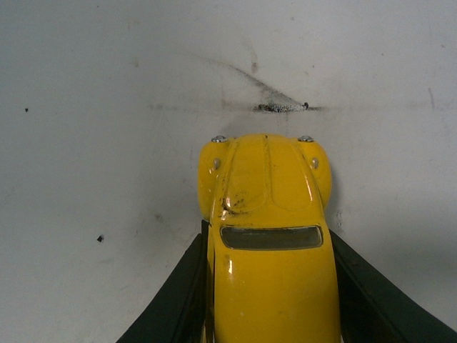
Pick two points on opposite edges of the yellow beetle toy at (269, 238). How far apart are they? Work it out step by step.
True span ≈ 3.6 cm
Endpoints: (208, 241), (330, 237)
Span in pixels = √((330 − 208)² + (241 − 237)²) = 122 px
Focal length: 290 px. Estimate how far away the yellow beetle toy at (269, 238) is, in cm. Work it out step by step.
Distance = focal length × true span / span in pixels = 290 × 3.6 / 122 = 8.6 cm
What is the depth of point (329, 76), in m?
0.130
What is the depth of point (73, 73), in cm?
12.3
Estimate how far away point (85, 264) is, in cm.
10.9
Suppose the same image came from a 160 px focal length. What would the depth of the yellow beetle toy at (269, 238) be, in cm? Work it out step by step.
Distance = focal length × true span / span in pixels = 160 × 3.6 / 122 = 4.7 cm
